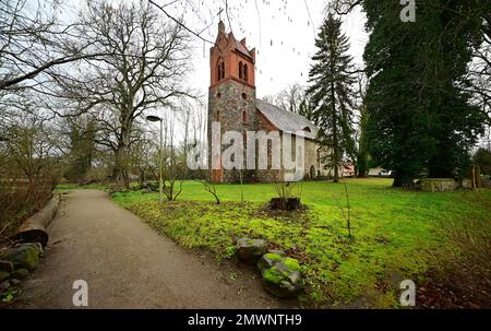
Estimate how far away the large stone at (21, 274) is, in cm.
333.4
